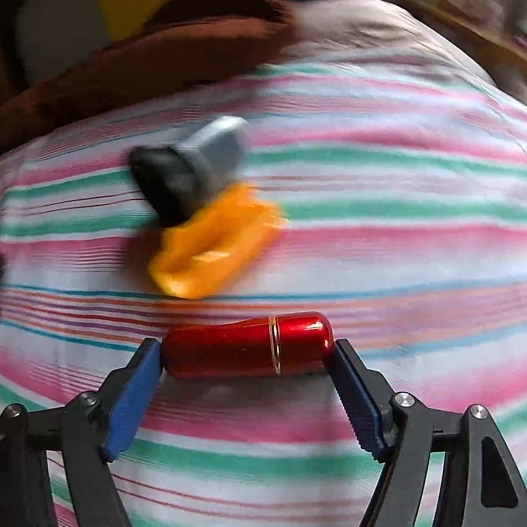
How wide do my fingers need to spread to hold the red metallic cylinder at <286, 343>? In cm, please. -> about 2.3 cm
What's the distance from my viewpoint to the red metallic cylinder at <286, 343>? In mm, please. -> about 104 mm
